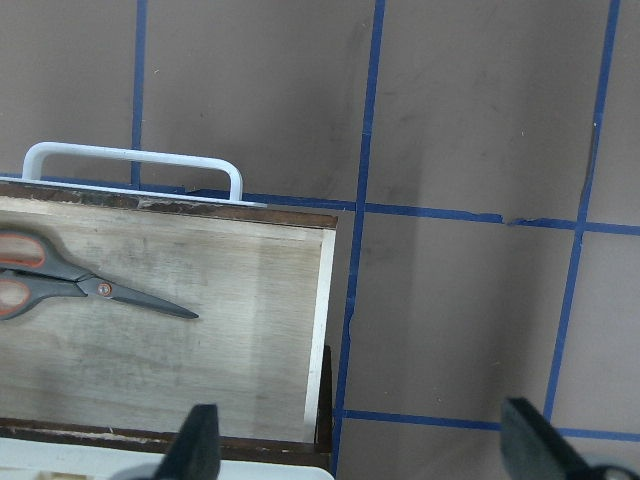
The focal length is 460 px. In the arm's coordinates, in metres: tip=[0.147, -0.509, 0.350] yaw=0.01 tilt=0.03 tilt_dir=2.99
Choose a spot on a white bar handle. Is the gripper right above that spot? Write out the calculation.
White bar handle: pixel (41, 150)
Going straight down, the gripper lands at: (342, 264)
Gap right in the image ≈ -0.232 m
Gap up in the image ≈ 0.113 m
Image right, in the arm's axes = (cos(yaw), sin(yaw)) = (cos(0.01), sin(0.01)) = (1.000, 0.010)
Image up, in the arm's axes = (-sin(yaw), cos(yaw)) = (-0.010, 1.000)
Move = gap right × image right + gap up × image up = -0.232 × (1.000, 0.010) + 0.113 × (-0.010, 1.000) = (-0.233, 0.111) m
New position = tip + move = (0.147, -0.509) + (-0.233, 0.111) = (-0.086, -0.398) m
Distance to move = √((-0.233)² + 0.111²) = 0.258 m
Lined up (within 0.02 m)? 0.258 ≥ 0.02, so no
